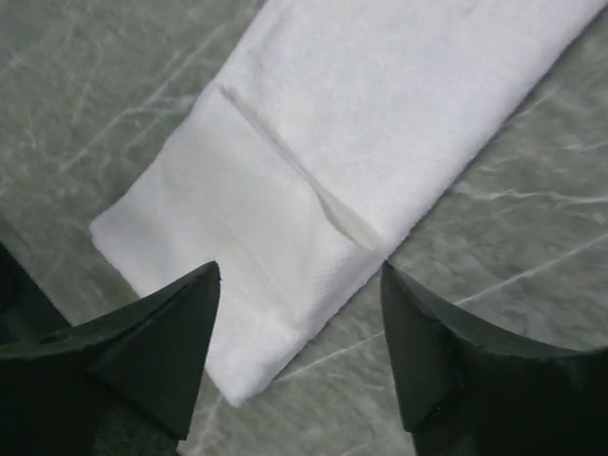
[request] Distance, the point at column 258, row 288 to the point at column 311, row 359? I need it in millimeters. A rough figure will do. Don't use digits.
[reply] Seventy-seven millimetres
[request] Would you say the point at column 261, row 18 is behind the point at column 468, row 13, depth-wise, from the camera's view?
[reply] Yep
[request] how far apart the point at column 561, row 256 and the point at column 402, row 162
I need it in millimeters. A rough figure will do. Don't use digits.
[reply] One hundred twenty-six millimetres
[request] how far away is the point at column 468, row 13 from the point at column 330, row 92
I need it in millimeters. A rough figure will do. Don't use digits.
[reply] One hundred eight millimetres
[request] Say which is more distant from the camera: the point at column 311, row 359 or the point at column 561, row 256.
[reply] The point at column 311, row 359
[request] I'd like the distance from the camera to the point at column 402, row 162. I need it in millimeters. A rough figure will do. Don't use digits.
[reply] Two hundred seventy-six millimetres
